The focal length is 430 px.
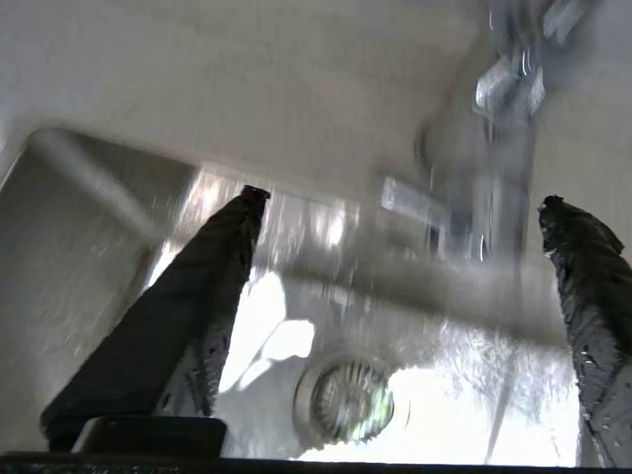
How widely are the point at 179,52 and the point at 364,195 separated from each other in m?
0.146

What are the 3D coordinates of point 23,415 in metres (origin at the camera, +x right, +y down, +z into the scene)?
(-0.221, 0.136, 0.347)

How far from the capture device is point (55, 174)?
0.291m

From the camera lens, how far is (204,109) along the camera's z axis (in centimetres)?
26.7

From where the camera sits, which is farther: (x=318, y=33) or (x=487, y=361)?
(x=487, y=361)

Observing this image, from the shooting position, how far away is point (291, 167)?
0.258 metres

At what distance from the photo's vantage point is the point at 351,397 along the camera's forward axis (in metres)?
0.408

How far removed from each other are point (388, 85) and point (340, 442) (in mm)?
316

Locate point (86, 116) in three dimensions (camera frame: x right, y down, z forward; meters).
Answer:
(-0.132, -0.070, 0.263)

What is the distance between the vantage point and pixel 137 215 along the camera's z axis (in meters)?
0.381

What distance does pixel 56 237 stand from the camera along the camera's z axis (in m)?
0.317

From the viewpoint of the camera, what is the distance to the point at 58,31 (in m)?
0.277

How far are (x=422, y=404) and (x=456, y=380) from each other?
1.64 inches

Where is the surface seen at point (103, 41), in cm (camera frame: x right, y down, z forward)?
(-12.9, -11.9, 27.7)

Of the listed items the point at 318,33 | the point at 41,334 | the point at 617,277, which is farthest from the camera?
the point at 41,334

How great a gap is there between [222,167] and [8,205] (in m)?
0.128

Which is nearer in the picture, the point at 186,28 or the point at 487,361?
the point at 186,28

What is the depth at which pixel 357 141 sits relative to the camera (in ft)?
0.862

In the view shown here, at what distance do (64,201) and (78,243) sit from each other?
0.144 feet

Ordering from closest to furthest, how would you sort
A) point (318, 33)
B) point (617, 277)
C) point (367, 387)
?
point (617, 277) → point (318, 33) → point (367, 387)

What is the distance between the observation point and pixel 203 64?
0.901 feet

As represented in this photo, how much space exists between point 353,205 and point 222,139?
3.44 inches

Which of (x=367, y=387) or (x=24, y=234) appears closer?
(x=24, y=234)
